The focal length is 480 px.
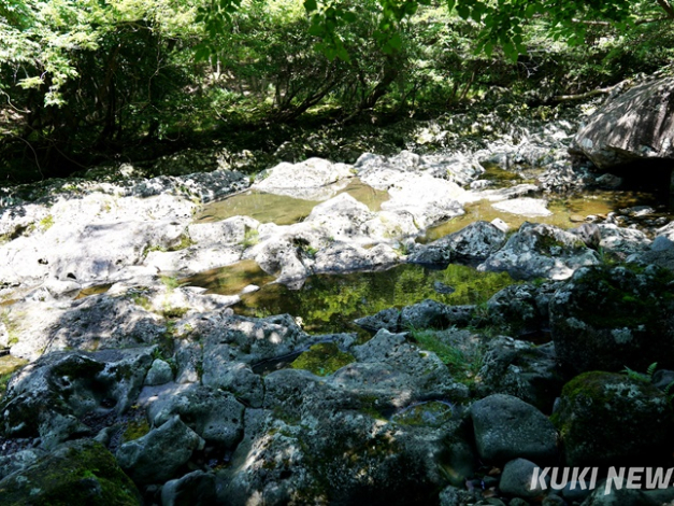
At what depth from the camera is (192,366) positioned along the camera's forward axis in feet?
16.2

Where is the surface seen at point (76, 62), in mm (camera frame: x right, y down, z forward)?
(-7559, -5515, 14047)

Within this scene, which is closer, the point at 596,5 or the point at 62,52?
the point at 596,5

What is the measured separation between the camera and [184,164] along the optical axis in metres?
16.6

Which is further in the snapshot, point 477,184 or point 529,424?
point 477,184

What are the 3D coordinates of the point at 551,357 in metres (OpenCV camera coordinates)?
(1.84, 0.90, 4.14)

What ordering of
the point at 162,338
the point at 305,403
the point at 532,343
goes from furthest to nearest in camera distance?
the point at 162,338 > the point at 532,343 > the point at 305,403

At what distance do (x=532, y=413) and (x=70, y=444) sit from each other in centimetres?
299

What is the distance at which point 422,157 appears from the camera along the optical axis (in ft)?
55.7

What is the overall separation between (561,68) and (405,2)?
67.9 feet

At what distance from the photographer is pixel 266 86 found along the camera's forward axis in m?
21.5

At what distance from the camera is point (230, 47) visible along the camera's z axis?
1389cm

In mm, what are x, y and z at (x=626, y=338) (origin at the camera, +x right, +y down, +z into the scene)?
(2186, 646, 3656)

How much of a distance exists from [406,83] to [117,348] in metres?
17.3

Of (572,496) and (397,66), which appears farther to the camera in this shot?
(397,66)

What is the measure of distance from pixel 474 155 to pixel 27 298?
13.9 metres

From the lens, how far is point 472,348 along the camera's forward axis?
4.84 meters

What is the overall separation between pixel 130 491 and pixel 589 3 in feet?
15.4

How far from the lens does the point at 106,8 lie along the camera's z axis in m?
12.3

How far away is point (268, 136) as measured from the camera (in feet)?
62.5

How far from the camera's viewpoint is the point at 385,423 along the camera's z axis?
3313 mm

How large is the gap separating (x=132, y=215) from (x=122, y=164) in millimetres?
4864

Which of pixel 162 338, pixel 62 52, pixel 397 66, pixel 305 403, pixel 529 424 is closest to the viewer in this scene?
pixel 529 424
